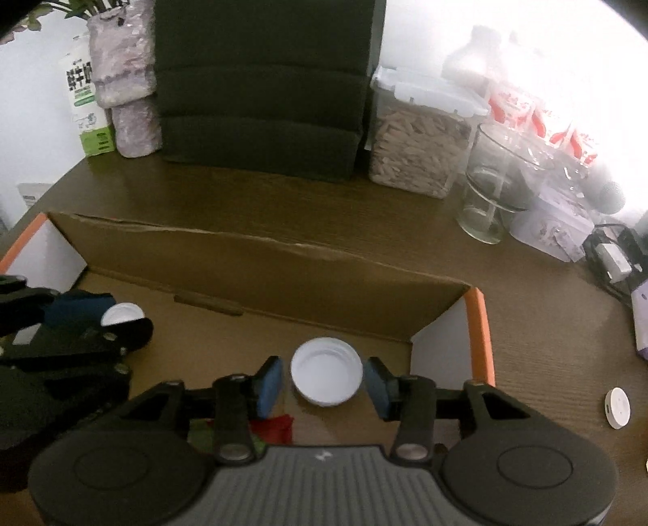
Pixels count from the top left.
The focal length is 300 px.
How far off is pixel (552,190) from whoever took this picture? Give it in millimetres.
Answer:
That's 266 mm.
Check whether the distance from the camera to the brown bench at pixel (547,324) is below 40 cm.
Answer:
Yes.
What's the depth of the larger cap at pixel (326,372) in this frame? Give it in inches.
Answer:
Depth: 6.7 in.
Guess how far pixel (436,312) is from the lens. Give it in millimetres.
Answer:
Maybe 172 mm.
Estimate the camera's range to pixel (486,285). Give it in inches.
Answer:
Somewhere near 9.8 in.
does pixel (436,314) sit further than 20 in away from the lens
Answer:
No.
